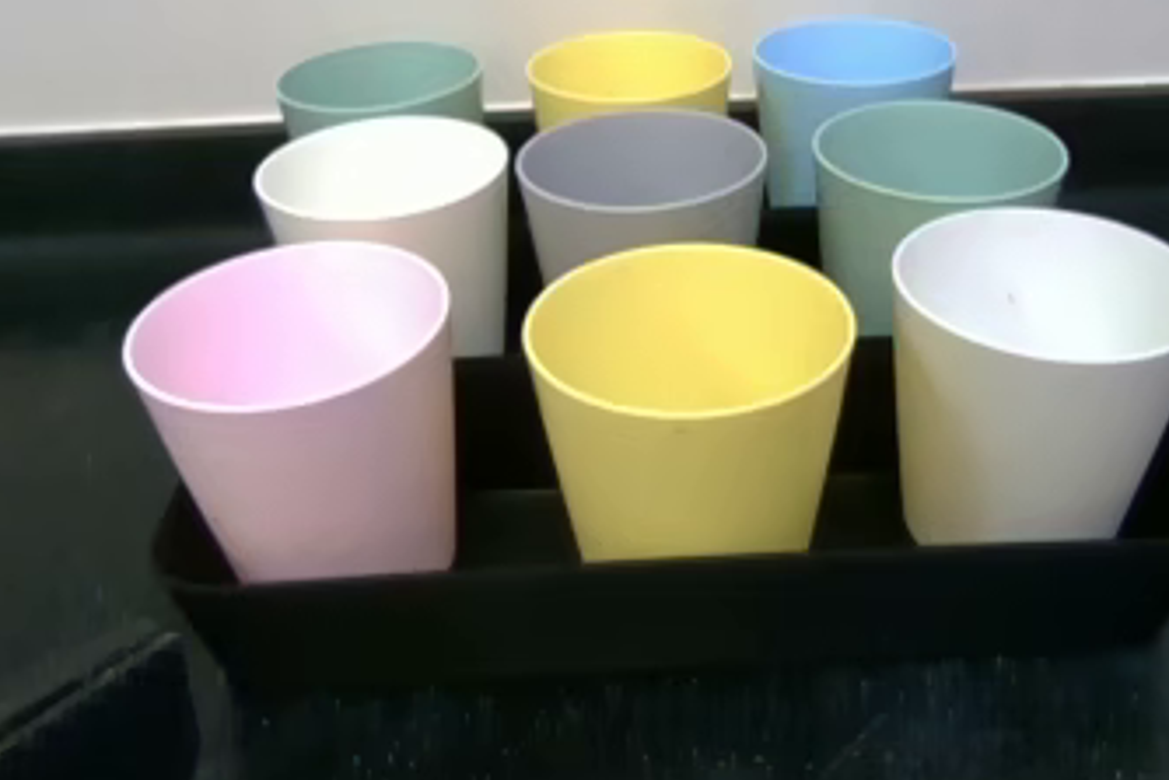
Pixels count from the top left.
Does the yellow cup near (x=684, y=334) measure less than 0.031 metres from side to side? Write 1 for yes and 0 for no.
0
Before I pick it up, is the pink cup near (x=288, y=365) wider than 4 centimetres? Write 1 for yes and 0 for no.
1
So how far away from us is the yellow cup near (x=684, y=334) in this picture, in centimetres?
The camera is 29.3 centimetres from the yellow cup near (x=684, y=334).
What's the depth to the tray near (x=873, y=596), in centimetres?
The depth is 27.5 centimetres.
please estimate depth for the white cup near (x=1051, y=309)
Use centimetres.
About 30.2 centimetres from the camera.
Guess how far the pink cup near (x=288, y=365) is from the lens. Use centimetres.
Depth: 30.1 centimetres.
